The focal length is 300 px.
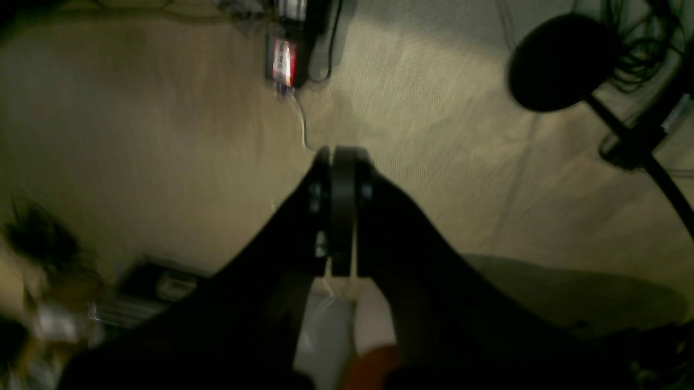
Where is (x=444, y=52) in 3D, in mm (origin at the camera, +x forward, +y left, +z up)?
(253, -83, 122)

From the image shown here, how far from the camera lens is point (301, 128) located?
1.029 ft

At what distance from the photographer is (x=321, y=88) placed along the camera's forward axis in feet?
0.941

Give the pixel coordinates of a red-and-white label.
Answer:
[283,62]

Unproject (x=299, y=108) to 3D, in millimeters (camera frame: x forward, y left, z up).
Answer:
(300, 48, 88)

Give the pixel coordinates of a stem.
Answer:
[608, 117]

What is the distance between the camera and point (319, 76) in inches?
11.06

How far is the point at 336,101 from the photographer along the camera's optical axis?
0.292m

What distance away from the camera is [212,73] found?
11.46 inches

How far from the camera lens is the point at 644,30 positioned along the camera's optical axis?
8.78 inches

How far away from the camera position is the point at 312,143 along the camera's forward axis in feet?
1.058

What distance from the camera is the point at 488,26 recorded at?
0.779 ft
